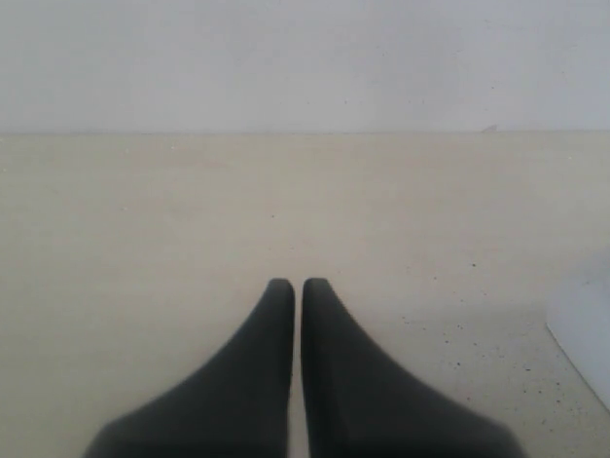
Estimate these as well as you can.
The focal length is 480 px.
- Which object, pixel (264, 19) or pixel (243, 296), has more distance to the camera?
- Checking pixel (264, 19) against pixel (243, 296), the farther from the camera turns out to be pixel (264, 19).
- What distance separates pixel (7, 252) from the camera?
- The distance between the camera and pixel (7, 252) comes out to 44.7 cm.
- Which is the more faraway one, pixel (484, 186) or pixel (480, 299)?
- In this photo, of pixel (484, 186) and pixel (480, 299), the more distant one is pixel (484, 186).
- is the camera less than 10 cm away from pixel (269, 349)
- Yes
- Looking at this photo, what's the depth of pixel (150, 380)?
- Seen from the camera, pixel (150, 380) lies at a depth of 33.5 cm.
